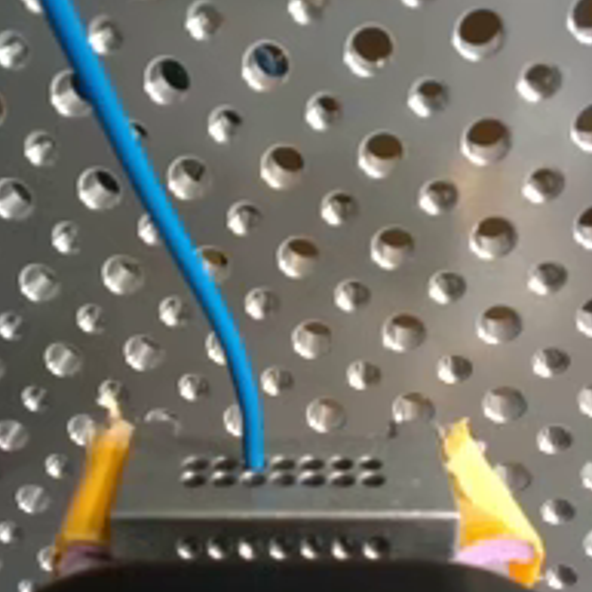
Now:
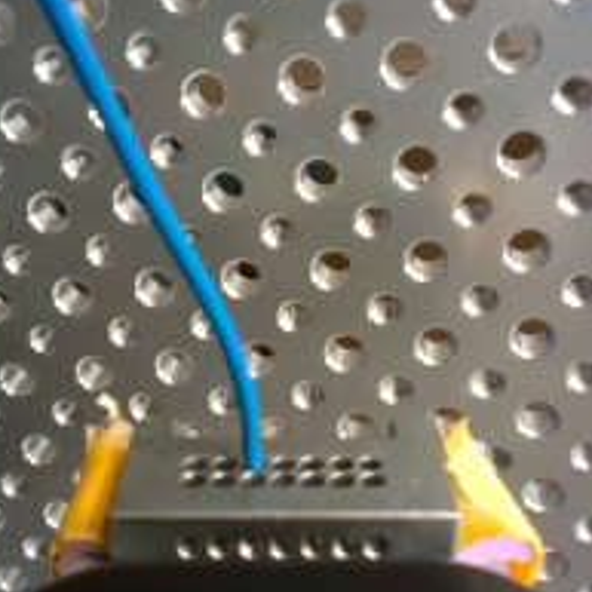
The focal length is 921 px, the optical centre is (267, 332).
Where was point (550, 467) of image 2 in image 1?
[517, 451]
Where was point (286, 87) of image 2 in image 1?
[251, 73]
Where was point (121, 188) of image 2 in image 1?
[85, 175]
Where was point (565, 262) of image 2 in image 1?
[532, 249]
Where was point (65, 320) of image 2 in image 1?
[34, 307]
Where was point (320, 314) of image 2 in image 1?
[288, 301]
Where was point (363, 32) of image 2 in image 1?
[327, 17]
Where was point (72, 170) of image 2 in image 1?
[36, 156]
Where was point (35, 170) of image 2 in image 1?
out of view
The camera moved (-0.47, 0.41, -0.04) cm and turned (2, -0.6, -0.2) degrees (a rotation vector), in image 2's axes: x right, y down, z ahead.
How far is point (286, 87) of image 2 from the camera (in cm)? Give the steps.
In image 1: (251, 73)
Lens distortion: small
With the camera's turn undone = (251, 73) rotated by (-2, 0.6, 0.2) degrees = (262, 107)
Parallax in x = 262 - 286 = -24 px
Pixels from centre = 262 - 267 = -5 px
Depth = (focal length * move right - pixels from centre * move ahead) / parallax = (921 * (-0.47) - (-5) * (-0.04)) / (-24) = (-432.87 - 0.2) / (-24) = -433.07 / (-24) = 18.0 cm
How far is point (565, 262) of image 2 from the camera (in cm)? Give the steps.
In image 1: (532, 249)
Lens distortion: small
With the camera's turn undone = (532, 249) rotated by (-2, 0.6, 0.2) degrees = (542, 282)
Parallax in x = 542 - 565 = -23 px
Pixels from centre = 542 - 267 = 275 px
Depth = (focal length * move right - pixels from centre * move ahead) / parallax = (921 * (-0.47) - 275 * (-0.04)) / (-23) = (-432.87 - (-11)) / (-23) = -421.87 / (-23) = 18.3 cm
